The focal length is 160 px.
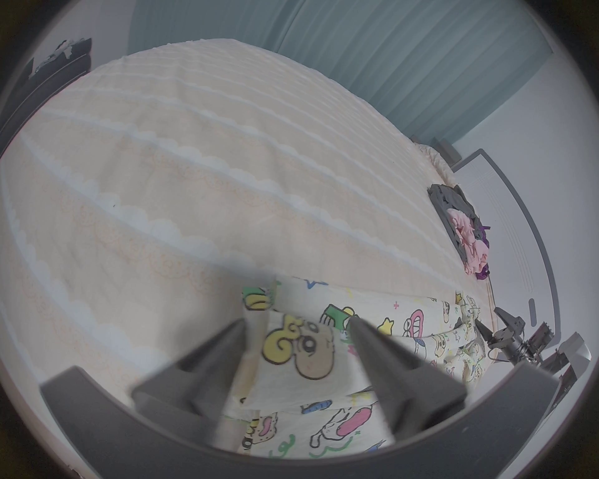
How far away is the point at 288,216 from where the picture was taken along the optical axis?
14.3 cm

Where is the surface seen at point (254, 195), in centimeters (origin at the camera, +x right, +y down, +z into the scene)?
(-3.9, -3.7, 13.6)

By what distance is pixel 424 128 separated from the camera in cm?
107.6

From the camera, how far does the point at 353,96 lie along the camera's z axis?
674 mm

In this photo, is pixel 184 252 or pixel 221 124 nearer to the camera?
pixel 184 252

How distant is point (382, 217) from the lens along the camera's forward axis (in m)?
0.217

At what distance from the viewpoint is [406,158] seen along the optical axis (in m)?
0.499

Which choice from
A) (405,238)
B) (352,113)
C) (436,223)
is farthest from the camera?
(352,113)

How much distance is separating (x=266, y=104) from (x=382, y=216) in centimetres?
25.8

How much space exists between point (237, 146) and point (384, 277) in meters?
0.213

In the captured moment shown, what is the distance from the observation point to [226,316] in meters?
0.089

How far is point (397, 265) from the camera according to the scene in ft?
0.609

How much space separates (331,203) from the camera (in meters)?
0.177

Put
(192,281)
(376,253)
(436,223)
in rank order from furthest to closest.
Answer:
1. (436,223)
2. (376,253)
3. (192,281)

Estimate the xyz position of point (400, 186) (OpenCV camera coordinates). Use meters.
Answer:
(0.228, -0.119, 0.317)

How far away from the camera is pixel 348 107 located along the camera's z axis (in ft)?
1.533

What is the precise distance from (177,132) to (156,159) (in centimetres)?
4.5

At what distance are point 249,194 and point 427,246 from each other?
0.319 m

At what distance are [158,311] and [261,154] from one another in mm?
166

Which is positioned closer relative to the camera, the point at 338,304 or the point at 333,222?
the point at 338,304

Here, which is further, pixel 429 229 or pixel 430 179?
pixel 430 179

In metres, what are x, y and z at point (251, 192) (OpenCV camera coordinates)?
(-0.041, -0.041, 0.136)

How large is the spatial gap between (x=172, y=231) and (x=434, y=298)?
0.337 metres
